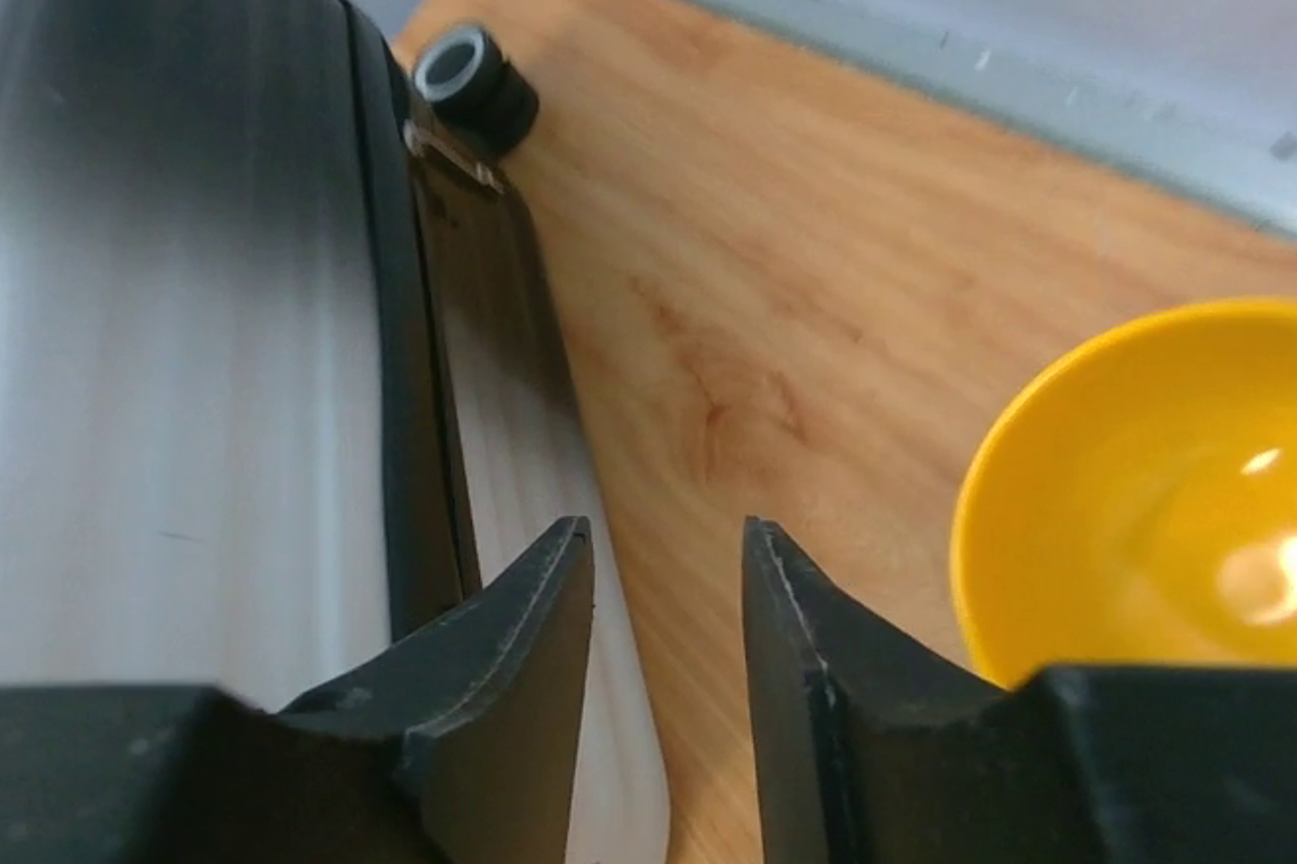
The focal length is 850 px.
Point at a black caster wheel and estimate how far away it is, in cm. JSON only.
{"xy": [479, 95], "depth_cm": 45.8}
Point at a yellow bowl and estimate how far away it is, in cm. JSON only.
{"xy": [1236, 497], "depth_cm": 19.7}
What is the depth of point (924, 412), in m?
0.30
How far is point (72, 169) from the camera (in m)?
0.19
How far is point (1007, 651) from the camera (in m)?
0.20
